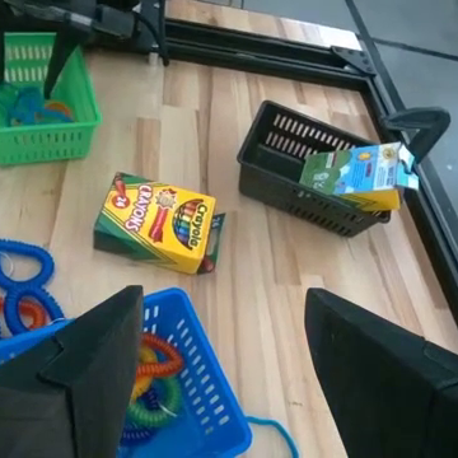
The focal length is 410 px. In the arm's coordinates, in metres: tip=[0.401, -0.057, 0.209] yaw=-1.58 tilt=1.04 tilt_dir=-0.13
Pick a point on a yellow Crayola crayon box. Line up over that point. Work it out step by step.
Yellow Crayola crayon box: pixel (159, 224)
Going straight down, the gripper lands at: (147, 456)
Error right in the image ≈ -0.005 m (as if seen from straight overhead; perspective puts the point's pixel right of the landing spot)
Error up in the image ≈ 0.176 m
Image right, in the arm's axes = (cos(yaw), sin(yaw)) = (cos(-1.58), sin(-1.58)) = (-0.009, -1.000)
Image up, in the arm's axes = (-sin(yaw), cos(yaw)) = (1.000, -0.009)
Move = error right × image right + error up × image up = -0.005 × (-0.009, -1.000) + 0.176 × (1.000, -0.009) = (0.176, 0.003) m
Goal = tip + move = (0.401, -0.057) + (0.176, 0.003) = (0.577, -0.054) m
Length of the move = √(0.176² + 0.003²) = 0.176 m
Lined up before moving (within 0.02 m)? 0.176 ≥ 0.02, so no
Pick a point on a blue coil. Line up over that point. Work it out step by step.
Blue coil: pixel (0, 246)
Going straight down, the gripper lands at: (147, 456)
Error right in the image ≈ -0.132 m
Error up in the image ≈ 0.148 m
Image right, in the arm's axes = (cos(yaw), sin(yaw)) = (cos(-1.58), sin(-1.58)) = (-0.009, -1.000)
Image up, in the arm's axes = (-sin(yaw), cos(yaw)) = (1.000, -0.009)
Move = error right × image right + error up × image up = -0.132 × (-0.009, -1.000) + 0.148 × (1.000, -0.009) = (0.149, 0.131) m
Goal = tip + move = (0.401, -0.057) + (0.149, 0.131) = (0.550, 0.074) m
Length of the move = √(0.149² + 0.131²) = 0.198 m
Lined up before moving (within 0.02 m)? 0.198 ≥ 0.02, so no
